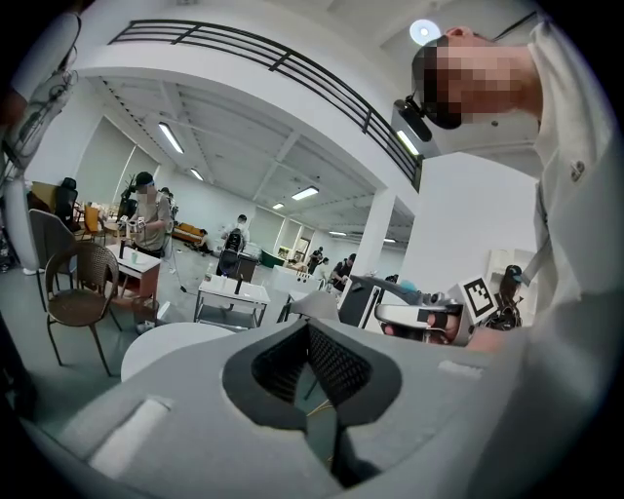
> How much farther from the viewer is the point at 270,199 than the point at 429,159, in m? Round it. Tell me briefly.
Roughly 2.7 m.
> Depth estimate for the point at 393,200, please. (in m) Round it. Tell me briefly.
Around 2.1 m.
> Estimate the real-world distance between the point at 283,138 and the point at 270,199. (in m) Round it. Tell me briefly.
Approximately 3.3 m.
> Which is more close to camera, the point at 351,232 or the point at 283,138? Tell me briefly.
Closer: the point at 283,138
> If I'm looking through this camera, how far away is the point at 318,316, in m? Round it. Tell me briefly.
Close to 1.3 m.
